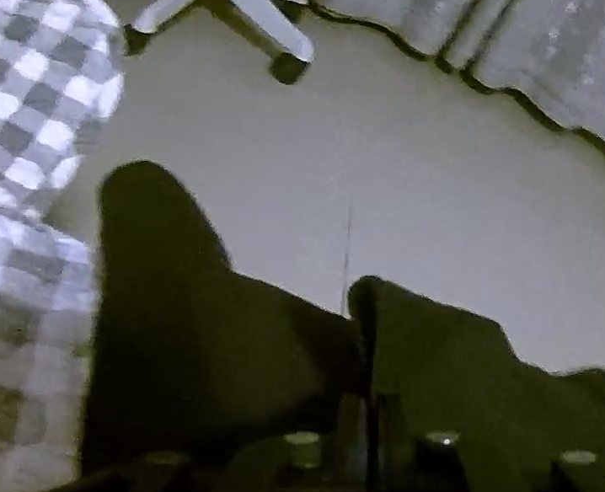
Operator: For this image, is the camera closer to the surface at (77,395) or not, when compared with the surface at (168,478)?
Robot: nope
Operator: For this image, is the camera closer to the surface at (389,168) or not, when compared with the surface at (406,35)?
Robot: yep
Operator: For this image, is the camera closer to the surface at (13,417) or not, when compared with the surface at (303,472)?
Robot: nope
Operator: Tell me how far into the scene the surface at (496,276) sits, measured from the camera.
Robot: About 105.6 centimeters.
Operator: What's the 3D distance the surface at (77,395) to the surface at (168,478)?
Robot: ~8.0 centimeters
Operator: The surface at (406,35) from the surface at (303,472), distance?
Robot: About 161.7 centimeters.
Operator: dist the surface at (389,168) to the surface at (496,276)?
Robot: About 28.1 centimeters.
